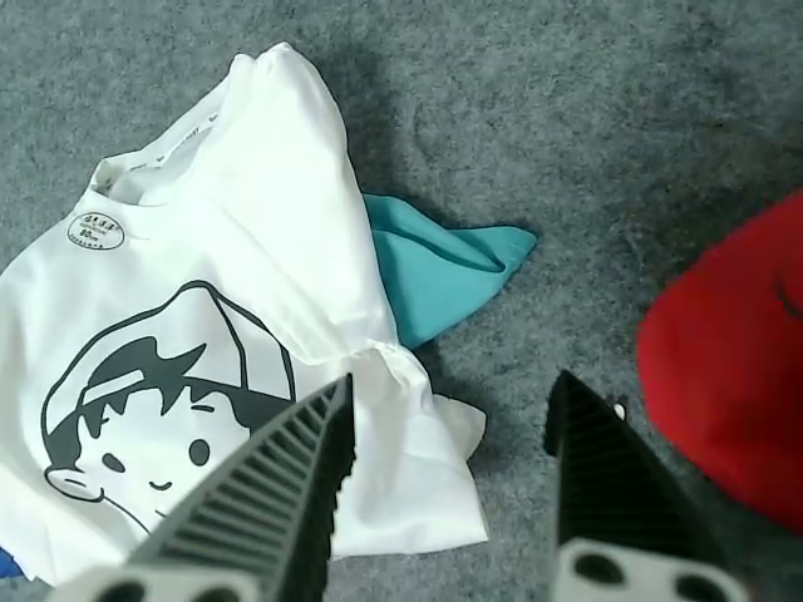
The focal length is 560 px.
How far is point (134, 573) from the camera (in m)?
0.074
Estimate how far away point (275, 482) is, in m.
0.095
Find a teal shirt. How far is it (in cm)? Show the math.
Location: (439, 269)
Edges: (419, 346), (447, 228)
Span in pixels = sqrt((447 - 419)^2 + (346 - 228)^2) = 121 px
Physical span ≈ 5.9 cm
Depth = focal length * physical span / span in pixels = 560 * 5.9 / 121 = 27.3 cm
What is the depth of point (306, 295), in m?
0.259
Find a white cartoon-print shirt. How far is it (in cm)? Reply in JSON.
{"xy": [190, 315], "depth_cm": 26.5}
